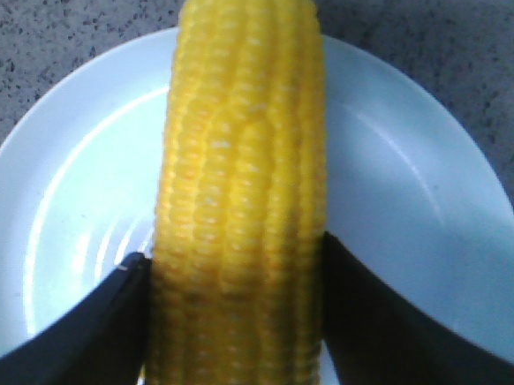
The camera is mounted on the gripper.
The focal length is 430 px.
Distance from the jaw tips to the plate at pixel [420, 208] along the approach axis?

33 mm

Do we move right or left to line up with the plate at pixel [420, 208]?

Right

